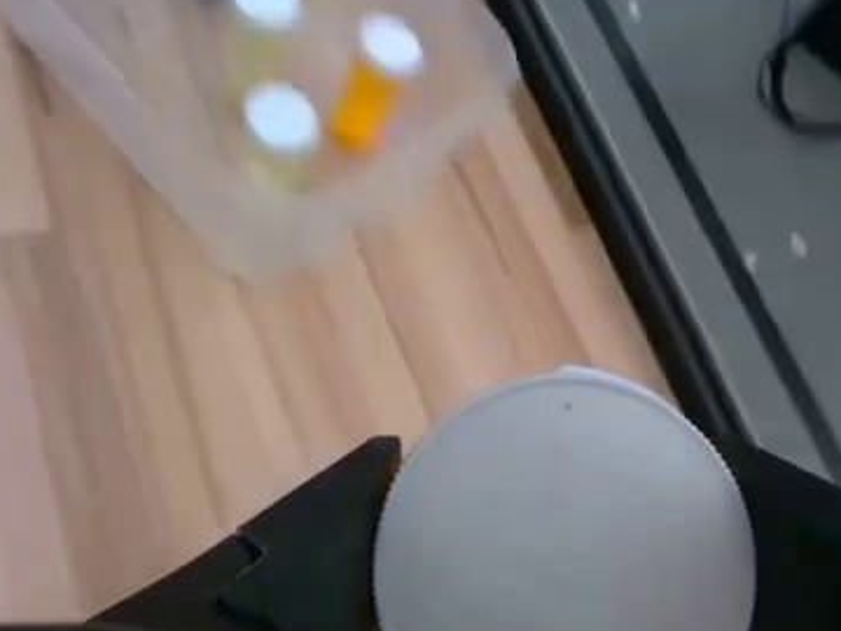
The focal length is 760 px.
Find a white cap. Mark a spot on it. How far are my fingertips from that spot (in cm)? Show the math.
Where the fingertips would meet: pixel (568, 464), depth ≈ 10.9 cm
White cap: pixel (281, 122), depth ≈ 28.2 cm
Forward = object depth − fingertip depth = 28.2 − 10.9 = 17.3 cm
Right of the fingertips ≈ -9.0 cm
Down from the fingertips ≈ -9.8 cm
Distance = √(forward² + right² + down²) = √(17.3² + (-9.0)² + (-9.8)²) = 21.8 cm
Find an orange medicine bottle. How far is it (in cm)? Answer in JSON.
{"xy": [391, 54], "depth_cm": 31.5}
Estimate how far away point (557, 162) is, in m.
0.421
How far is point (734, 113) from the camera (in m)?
1.895
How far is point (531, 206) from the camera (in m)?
0.400
